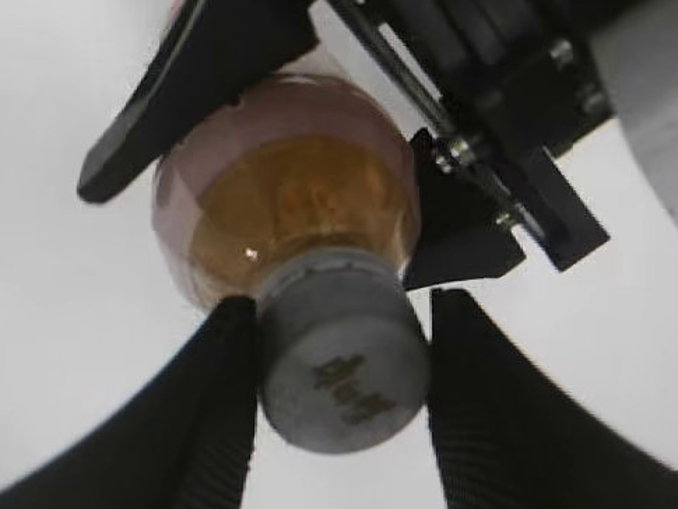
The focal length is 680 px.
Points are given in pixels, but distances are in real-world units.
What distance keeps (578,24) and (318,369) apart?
0.248ft

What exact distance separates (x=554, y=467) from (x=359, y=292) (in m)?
0.044

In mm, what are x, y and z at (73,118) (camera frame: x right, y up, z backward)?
(-113, 58, -293)

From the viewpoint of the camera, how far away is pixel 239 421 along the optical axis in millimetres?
106

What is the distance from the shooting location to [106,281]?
33.4 centimetres

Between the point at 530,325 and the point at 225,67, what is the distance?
314 millimetres

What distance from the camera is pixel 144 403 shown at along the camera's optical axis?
0.085m

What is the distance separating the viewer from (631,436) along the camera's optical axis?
473 mm

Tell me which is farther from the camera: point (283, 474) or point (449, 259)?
point (283, 474)

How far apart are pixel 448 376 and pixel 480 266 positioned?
7.5 cm

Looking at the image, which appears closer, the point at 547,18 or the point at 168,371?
the point at 168,371

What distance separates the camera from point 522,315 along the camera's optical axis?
1.317 feet

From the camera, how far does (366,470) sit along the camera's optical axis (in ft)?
1.422

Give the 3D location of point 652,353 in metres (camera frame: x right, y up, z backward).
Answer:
(0.199, -0.062, -0.440)

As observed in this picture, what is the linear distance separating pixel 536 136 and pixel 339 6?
5.1 centimetres

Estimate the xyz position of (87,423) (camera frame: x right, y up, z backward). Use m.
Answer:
(-0.131, -0.087, -0.369)

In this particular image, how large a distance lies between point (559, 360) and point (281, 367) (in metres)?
0.352

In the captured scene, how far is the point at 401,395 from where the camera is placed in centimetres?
11.1

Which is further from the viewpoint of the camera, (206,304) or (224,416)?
(206,304)

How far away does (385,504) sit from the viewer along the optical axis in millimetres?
450

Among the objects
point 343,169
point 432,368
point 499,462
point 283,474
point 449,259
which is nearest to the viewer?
point 499,462

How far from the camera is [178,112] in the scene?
141mm

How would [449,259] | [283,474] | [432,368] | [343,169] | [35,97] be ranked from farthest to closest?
1. [283,474]
2. [35,97]
3. [449,259]
4. [343,169]
5. [432,368]
